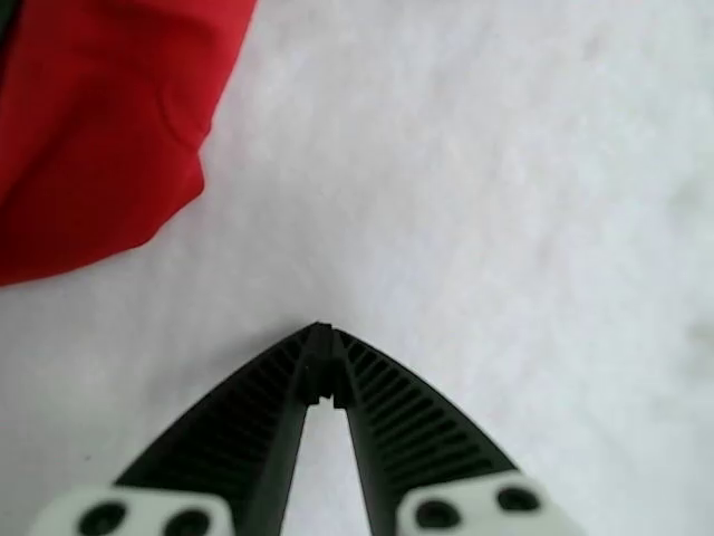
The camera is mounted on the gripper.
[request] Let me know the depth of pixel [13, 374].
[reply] 13.2 centimeters
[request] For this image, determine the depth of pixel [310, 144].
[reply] 12.2 centimeters
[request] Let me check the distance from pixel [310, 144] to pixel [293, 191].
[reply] 1.2 centimeters
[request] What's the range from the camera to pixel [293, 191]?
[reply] 12.3 centimeters
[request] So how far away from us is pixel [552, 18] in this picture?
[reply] 11.6 centimeters
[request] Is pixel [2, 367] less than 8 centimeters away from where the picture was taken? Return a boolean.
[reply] False
